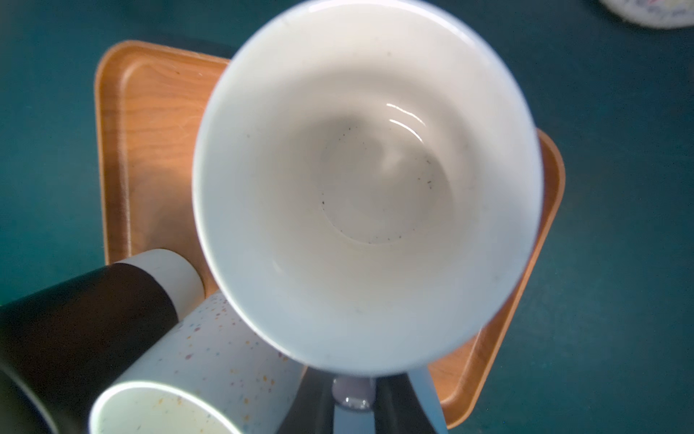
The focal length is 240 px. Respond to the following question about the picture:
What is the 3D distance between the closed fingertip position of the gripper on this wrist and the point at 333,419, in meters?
0.04

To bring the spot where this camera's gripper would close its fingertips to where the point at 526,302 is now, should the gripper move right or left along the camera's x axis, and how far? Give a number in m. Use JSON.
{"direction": "right", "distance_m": 0.126}

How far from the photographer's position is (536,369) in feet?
0.60

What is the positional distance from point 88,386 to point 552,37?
0.30m

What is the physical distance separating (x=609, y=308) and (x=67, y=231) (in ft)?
1.41

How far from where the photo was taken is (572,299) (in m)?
0.17

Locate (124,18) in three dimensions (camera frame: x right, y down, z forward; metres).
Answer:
(-0.155, -0.117, 0.168)

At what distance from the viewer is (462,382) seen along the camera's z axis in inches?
7.34

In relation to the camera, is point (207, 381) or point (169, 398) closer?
point (207, 381)

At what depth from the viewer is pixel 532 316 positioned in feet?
0.57

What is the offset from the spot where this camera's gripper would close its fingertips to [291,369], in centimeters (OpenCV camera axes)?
(-3.1, 3.9, 4.3)

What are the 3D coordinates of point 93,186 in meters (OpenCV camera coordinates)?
(-0.211, -0.010, 0.201)

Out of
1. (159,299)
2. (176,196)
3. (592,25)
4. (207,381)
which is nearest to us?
(207,381)

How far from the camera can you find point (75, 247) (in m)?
0.22

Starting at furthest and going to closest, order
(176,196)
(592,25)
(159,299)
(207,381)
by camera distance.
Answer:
1. (176,196)
2. (159,299)
3. (592,25)
4. (207,381)

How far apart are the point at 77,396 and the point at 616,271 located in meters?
0.31

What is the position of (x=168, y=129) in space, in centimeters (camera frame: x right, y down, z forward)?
(-13.2, -4.9, 17.8)

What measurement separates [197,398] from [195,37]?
0.636 feet

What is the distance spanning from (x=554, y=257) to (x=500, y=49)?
0.425ft

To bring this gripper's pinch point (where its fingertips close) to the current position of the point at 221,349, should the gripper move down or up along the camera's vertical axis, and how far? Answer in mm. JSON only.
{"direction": "down", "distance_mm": 18}

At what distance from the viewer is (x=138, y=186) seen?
0.19 metres

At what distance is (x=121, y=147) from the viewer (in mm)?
186

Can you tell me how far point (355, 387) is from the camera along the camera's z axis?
6.5 centimetres

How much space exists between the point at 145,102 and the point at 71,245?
15.1 cm

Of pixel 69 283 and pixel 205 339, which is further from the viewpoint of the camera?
pixel 69 283

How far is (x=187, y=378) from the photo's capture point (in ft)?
0.34
